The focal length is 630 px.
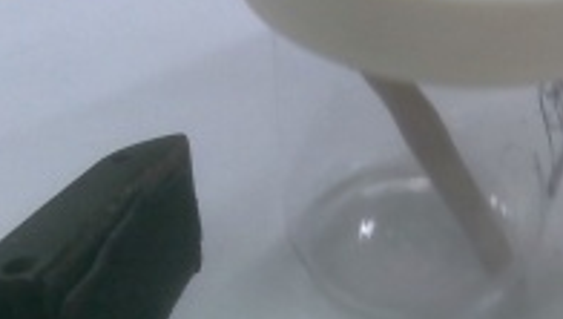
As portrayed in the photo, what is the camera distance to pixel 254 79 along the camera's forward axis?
9.80 inches

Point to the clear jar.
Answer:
(423, 211)

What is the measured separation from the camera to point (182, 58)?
261 mm

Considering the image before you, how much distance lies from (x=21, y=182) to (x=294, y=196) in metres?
0.084

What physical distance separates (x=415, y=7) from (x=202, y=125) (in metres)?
0.148

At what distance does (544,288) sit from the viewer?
16.7 cm

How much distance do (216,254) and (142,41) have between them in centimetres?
12.1

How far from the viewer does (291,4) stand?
10.2cm

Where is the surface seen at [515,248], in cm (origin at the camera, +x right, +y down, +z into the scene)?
(7.0, 2.7, 17.9)

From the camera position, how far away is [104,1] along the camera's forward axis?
0.298m

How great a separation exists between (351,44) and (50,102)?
17.3 centimetres

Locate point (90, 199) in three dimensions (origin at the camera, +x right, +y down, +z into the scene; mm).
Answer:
(-22, 5, 79)

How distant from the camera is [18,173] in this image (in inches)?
8.46

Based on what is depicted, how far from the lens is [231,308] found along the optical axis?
6.74 inches

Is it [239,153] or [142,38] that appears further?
[142,38]

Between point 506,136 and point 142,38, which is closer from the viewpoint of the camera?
point 506,136

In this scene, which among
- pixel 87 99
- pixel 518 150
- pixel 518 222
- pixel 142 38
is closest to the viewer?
pixel 518 222

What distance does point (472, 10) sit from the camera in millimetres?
87
